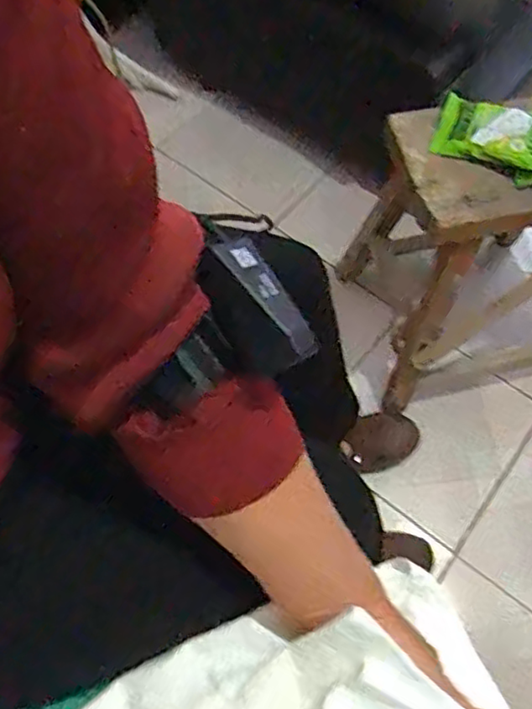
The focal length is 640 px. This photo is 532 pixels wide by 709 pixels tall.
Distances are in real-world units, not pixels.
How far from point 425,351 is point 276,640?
0.584 meters

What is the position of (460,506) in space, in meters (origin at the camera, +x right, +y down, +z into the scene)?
(0.316, 0.243, 0.990)

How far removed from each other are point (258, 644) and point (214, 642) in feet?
0.096

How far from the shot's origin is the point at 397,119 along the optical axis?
76.4 cm

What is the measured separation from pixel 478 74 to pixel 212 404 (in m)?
1.284

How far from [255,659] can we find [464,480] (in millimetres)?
683

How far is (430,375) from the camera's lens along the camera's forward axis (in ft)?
3.496

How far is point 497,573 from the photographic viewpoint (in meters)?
0.934

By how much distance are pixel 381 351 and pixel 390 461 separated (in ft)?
0.646

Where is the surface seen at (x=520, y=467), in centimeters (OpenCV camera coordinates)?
(42.8, 18.8, 101.7)

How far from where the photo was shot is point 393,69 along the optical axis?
102.3 centimetres

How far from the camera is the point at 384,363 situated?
1057 mm

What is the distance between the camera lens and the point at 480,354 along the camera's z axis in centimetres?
108.6

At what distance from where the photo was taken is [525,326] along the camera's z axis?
1.062 metres

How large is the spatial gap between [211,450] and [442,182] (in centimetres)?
54.9

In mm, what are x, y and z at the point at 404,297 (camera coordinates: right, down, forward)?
(240, -97, 1062)

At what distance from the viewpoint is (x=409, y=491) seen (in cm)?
99.3

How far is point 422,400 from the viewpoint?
1.063 metres
